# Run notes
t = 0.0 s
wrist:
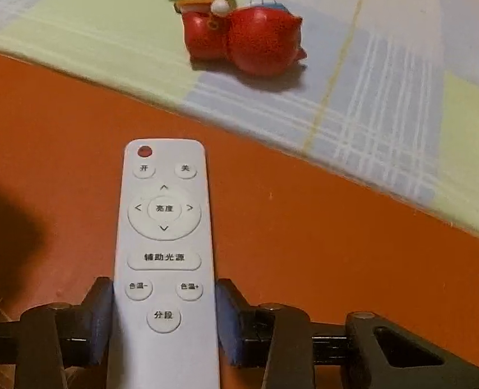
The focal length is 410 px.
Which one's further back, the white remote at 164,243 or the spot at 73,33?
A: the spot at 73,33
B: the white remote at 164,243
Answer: A
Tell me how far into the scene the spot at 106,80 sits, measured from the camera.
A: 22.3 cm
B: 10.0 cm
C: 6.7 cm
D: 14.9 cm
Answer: A
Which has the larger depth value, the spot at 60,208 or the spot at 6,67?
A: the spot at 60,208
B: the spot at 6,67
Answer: B
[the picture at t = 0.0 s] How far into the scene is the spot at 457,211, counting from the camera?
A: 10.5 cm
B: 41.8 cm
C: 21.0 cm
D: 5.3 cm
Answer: C
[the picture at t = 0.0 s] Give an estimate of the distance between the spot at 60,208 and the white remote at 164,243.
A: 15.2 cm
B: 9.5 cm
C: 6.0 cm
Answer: C
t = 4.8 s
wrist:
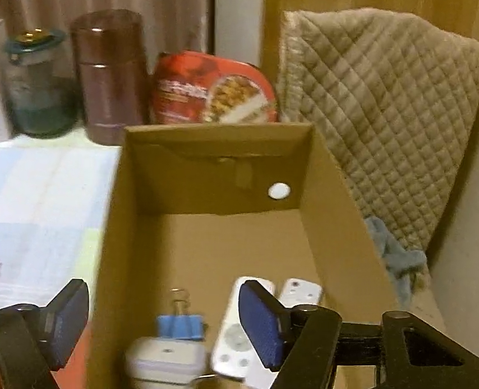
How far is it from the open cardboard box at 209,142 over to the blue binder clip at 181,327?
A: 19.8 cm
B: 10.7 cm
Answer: A
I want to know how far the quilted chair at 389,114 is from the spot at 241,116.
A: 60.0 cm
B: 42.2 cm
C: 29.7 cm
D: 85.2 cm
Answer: C
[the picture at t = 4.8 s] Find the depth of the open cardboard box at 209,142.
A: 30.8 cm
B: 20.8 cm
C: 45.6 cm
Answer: C
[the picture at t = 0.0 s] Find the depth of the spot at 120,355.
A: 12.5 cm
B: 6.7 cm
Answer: A
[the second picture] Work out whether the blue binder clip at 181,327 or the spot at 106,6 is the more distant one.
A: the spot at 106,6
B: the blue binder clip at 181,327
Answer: A
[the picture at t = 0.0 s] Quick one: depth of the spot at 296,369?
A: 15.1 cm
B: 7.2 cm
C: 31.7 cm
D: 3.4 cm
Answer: B
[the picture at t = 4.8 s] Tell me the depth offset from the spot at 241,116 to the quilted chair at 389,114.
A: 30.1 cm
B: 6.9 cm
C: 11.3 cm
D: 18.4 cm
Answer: C
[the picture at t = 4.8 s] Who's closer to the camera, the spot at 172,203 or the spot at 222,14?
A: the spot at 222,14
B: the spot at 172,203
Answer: B
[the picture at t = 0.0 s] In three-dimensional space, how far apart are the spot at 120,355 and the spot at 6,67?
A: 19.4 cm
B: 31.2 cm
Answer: A
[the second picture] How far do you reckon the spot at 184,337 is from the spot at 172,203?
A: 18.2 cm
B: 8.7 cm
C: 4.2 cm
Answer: A
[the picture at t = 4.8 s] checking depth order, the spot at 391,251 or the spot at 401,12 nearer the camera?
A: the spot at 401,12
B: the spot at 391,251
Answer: A
